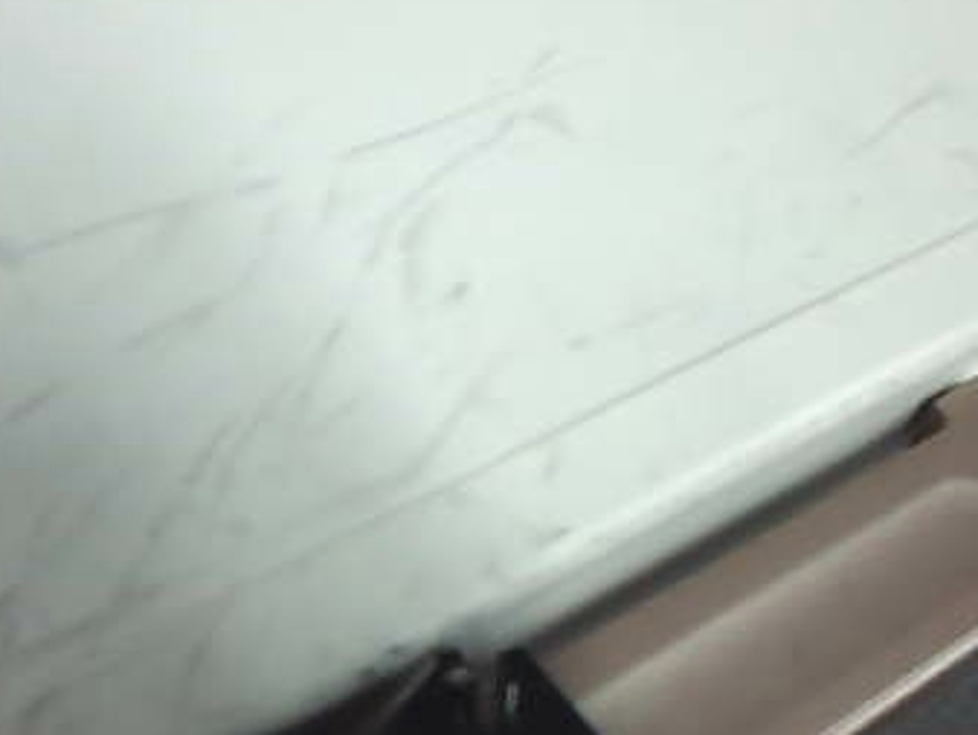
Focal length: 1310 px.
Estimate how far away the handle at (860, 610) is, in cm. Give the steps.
True size ≈ 2.4 cm
Endpoints: (795, 512), (916, 694)
Size in the image = √((916 - 795)² + (694 - 512)²) = 219 px
Depth = focal length × true size / size in the image = 1310 × 2.4 / 219 = 14.4 cm
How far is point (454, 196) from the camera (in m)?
0.15
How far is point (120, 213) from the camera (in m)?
0.14
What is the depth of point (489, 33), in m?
0.17
